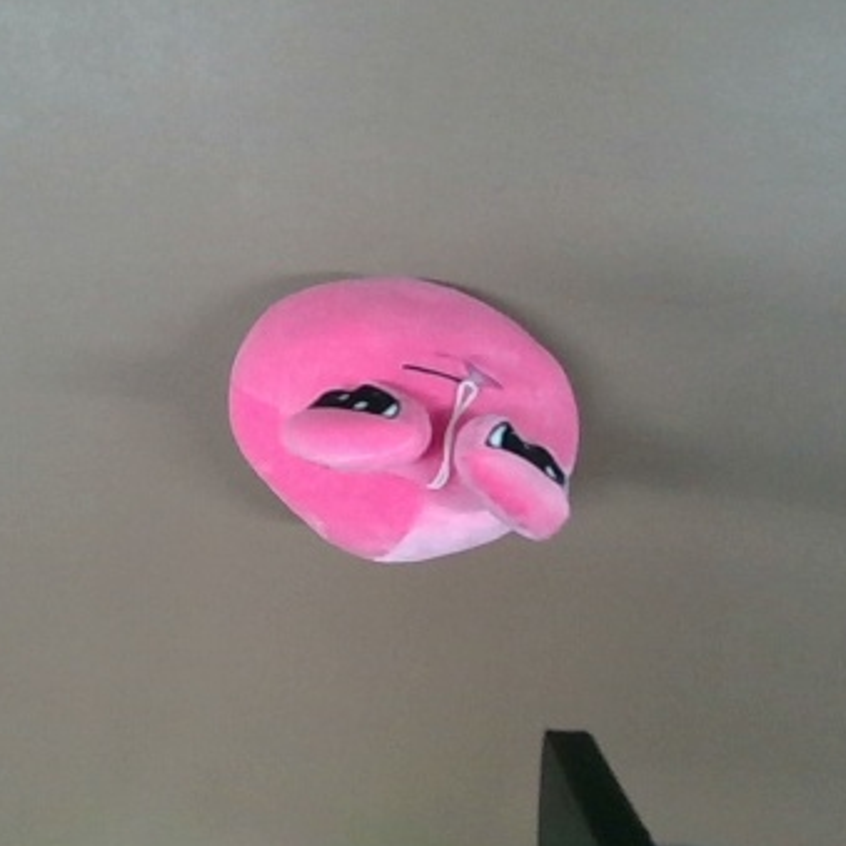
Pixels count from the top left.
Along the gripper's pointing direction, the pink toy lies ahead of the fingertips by 241 millimeters.
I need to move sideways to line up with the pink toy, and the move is 49 millimeters right.
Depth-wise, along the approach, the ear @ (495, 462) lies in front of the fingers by 245 millimeters.
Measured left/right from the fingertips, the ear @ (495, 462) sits 85 millimeters right.
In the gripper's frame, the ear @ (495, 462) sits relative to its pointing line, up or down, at 25 millimeters up.
